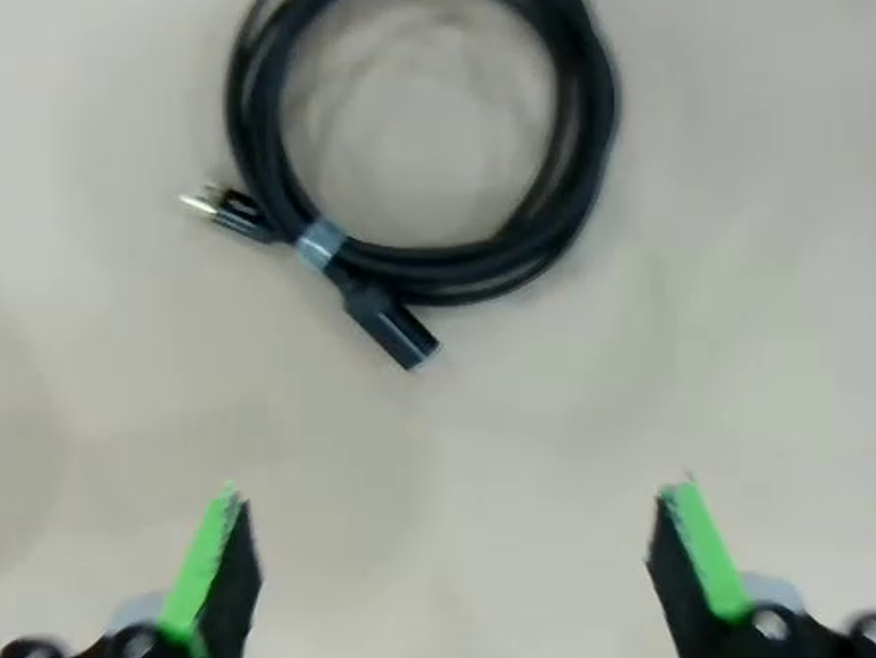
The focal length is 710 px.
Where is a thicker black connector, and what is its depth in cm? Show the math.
Pixel: (384, 318)
Edge pixels: (351, 284), (424, 358)
Apparent size = √((424 - 351)² + (358 - 284)²) = 104 px
Physical size ≈ 3.4 cm
Distance = focal length · physical size / apparent size = 710 · 3.4 / 104 = 23.2 cm
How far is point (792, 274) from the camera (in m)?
0.262
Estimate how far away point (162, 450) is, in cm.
24.5
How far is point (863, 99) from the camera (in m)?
0.259
